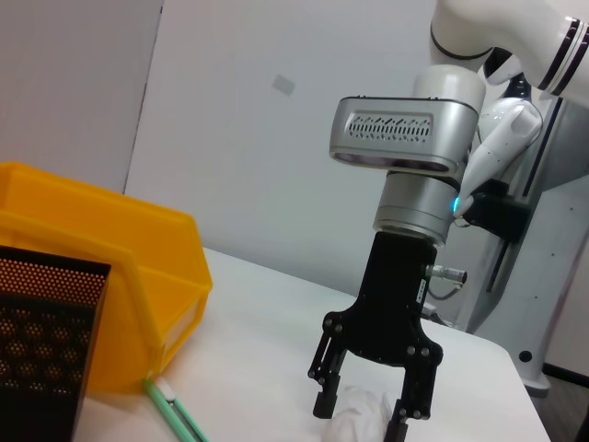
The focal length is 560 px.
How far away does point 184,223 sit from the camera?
0.515 m

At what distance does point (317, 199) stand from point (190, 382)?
0.419 meters

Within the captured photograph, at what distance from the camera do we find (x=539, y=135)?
74.83 inches

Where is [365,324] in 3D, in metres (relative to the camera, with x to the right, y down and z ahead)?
(0.059, 0.078, 0.430)

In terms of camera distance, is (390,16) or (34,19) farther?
(390,16)

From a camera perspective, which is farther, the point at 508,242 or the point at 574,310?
the point at 574,310

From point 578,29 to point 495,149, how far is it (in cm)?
147.3

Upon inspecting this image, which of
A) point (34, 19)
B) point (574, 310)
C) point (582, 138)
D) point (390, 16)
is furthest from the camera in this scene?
point (574, 310)

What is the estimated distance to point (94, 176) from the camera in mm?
768

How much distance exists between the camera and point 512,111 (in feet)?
5.952

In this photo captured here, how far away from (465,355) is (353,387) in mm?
226

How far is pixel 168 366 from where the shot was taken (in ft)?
1.604

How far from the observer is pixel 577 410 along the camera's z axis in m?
2.337

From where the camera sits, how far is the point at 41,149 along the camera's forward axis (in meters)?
0.630

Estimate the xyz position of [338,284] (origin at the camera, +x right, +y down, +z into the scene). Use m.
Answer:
(0.077, 0.093, 0.858)

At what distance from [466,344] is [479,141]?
139.0 cm

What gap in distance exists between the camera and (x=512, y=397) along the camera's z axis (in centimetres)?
62.1

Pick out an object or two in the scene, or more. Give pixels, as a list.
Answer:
- paper ball (362, 412)
